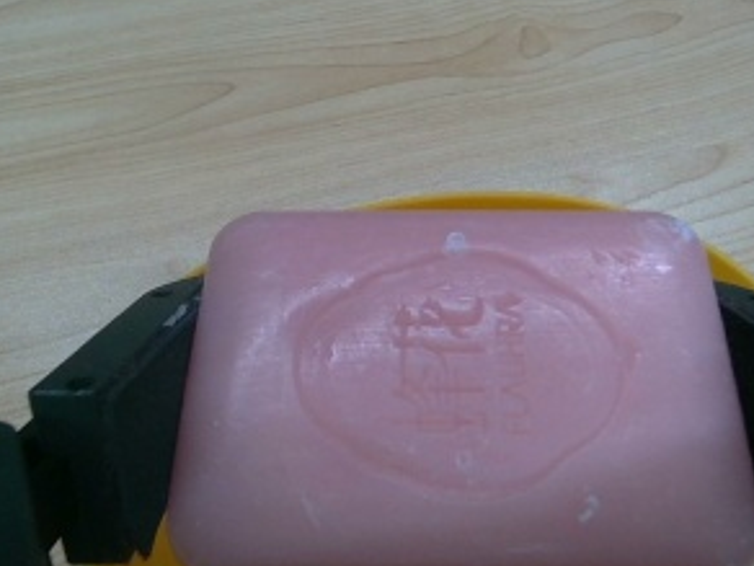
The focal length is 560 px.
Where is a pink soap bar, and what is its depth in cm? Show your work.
Pixel: (463, 422)
Opposite edges: (187, 396), (734, 396)
Size in the image = 734 - 187 = 547 px
True size ~ 7.5 cm
Depth = focal length * true size / size in the image = 560 * 7.5 / 547 = 7.7 cm
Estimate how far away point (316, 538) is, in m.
0.067
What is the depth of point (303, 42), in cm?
19.4
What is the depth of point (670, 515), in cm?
6.8
